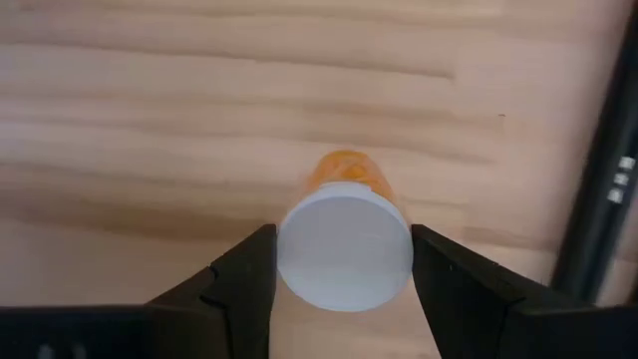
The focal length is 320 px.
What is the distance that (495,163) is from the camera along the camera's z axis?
221 mm

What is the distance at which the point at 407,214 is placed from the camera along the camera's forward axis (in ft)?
0.778

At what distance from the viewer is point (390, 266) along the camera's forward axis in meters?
0.106

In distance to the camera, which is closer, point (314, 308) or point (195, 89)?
point (195, 89)

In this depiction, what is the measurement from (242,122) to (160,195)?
0.092m

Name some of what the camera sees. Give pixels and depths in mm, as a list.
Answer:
- white cap [343, 248]: 107 mm

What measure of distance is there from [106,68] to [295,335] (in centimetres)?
25.7

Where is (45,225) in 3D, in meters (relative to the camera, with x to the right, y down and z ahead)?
(-0.234, 0.038, 0.278)

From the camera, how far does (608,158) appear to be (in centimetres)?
20.0

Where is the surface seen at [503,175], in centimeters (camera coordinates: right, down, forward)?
(13.0, -0.5, 22.3)

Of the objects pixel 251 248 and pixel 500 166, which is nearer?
pixel 251 248

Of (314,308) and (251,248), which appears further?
(314,308)

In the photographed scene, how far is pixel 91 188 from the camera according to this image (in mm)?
263

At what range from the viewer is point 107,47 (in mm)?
232

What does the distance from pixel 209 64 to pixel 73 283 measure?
0.236 metres

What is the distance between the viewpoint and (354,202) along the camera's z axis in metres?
0.102

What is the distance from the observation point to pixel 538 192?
0.731ft

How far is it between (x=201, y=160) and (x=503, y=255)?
236 mm
